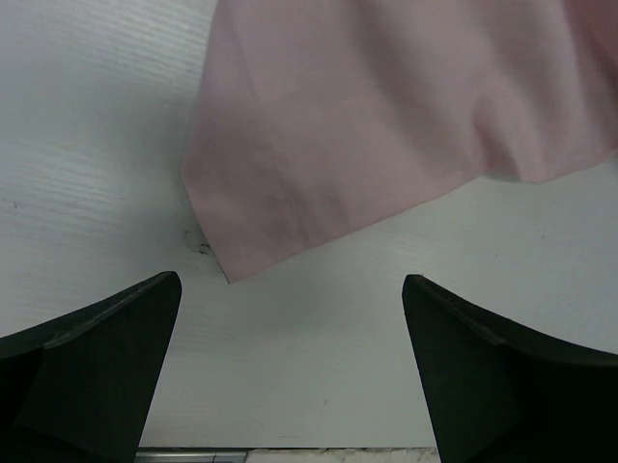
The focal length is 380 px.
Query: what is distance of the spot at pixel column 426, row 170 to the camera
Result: 216 millimeters
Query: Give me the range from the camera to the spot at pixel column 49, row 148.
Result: 163 millimeters
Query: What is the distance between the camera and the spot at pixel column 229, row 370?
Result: 228 millimeters
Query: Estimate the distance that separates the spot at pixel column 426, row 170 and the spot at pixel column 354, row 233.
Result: 55 millimeters
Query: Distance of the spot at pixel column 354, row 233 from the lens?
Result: 218 millimeters
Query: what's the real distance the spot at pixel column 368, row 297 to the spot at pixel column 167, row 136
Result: 147 millimeters
